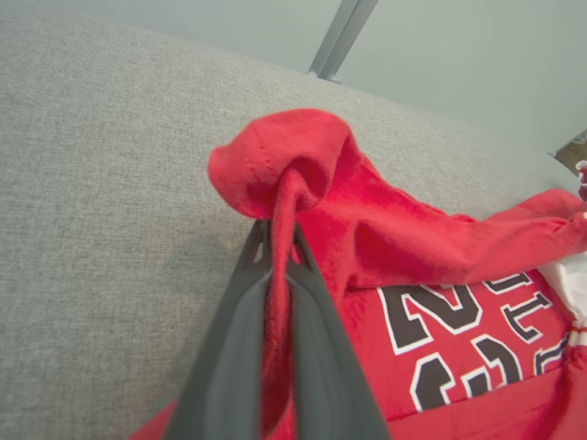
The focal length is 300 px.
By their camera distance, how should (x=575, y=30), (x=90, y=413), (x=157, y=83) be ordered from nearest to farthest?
(x=90, y=413), (x=157, y=83), (x=575, y=30)

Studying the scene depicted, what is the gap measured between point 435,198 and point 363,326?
142 millimetres

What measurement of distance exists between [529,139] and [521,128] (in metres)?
0.069

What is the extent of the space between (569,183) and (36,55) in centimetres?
58.3

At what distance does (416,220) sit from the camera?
18.4 centimetres

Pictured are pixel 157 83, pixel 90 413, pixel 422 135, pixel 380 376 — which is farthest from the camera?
pixel 422 135

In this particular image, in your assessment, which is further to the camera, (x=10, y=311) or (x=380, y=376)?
(x=380, y=376)

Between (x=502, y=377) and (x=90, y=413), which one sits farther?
(x=502, y=377)

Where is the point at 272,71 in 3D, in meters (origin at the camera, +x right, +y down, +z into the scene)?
(-0.019, -0.141, 0.273)

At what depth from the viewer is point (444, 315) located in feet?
0.565

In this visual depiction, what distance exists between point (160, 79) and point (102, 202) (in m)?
0.113

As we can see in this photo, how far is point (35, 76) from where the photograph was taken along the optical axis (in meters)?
0.149

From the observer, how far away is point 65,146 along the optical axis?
0.439ft

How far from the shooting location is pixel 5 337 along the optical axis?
88 mm

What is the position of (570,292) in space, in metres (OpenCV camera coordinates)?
(0.198, 0.052, 0.222)

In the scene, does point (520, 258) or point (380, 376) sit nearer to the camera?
point (380, 376)

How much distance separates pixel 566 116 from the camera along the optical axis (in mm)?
779

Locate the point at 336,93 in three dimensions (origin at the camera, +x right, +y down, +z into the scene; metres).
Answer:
(0.043, -0.127, 0.297)

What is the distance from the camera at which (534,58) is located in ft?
2.053

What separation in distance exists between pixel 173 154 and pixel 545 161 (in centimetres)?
50.5

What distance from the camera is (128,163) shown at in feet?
0.475

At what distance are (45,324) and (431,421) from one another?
0.159 metres

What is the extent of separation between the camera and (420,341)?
155mm
